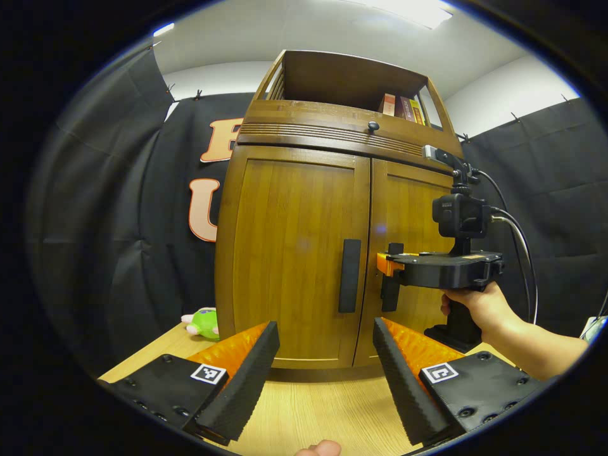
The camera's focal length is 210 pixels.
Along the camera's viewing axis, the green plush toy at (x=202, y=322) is 512 millimeters out.
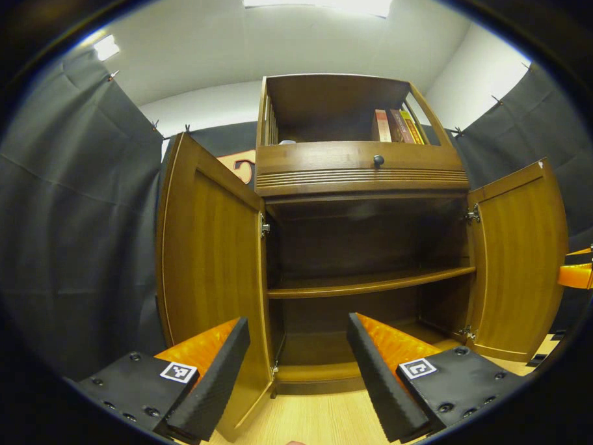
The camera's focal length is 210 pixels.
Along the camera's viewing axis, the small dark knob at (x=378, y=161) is 428 millimeters out.
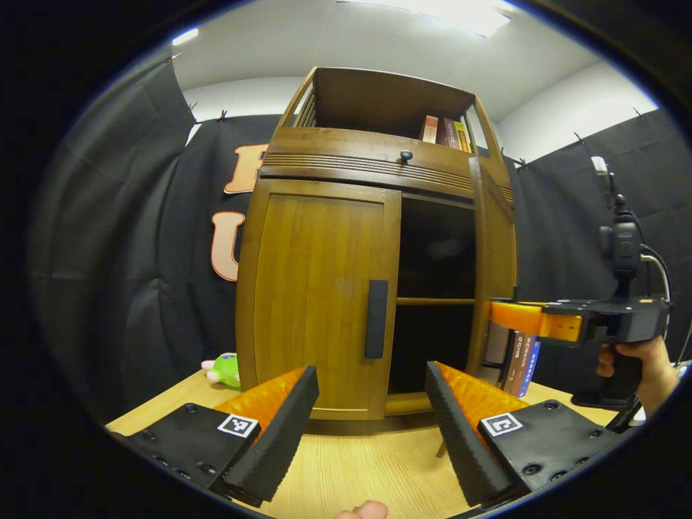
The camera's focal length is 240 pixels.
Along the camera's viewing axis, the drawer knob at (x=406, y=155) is 398 millimeters out.
